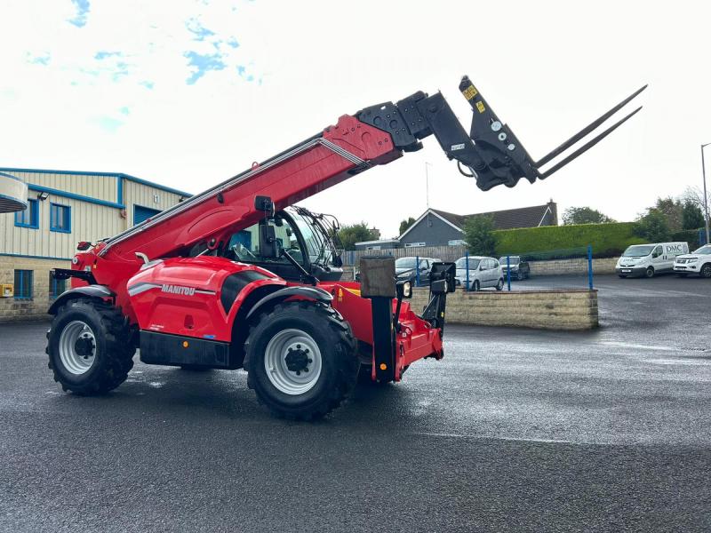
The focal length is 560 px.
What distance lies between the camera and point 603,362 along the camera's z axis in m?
9.05

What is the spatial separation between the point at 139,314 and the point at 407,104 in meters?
3.78

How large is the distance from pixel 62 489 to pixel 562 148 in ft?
17.1

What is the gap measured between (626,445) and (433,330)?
2573 millimetres

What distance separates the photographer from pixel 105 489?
3.67 metres

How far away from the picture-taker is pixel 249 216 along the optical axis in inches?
253

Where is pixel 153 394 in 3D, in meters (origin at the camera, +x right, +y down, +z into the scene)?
(-2.44, 1.55, 6.72)

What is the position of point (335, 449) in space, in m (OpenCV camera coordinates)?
(-0.16, 1.47, 4.47)

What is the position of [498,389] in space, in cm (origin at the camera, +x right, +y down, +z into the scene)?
(175, 151, 682)

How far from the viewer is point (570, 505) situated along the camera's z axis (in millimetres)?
3316

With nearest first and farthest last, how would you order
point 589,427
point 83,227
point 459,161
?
point 589,427
point 459,161
point 83,227

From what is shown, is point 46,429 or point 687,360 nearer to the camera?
point 46,429

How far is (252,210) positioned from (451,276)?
2.56 m

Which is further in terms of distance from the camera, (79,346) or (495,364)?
(495,364)

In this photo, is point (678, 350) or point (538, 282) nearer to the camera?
point (678, 350)

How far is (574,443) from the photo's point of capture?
14.8ft

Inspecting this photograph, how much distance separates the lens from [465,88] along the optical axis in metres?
5.79

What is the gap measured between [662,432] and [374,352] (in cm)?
260

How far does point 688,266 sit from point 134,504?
30.4 metres

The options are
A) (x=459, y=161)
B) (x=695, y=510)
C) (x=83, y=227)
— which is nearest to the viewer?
(x=695, y=510)

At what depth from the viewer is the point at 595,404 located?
19.5 ft

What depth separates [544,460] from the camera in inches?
162

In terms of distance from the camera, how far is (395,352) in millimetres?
5305
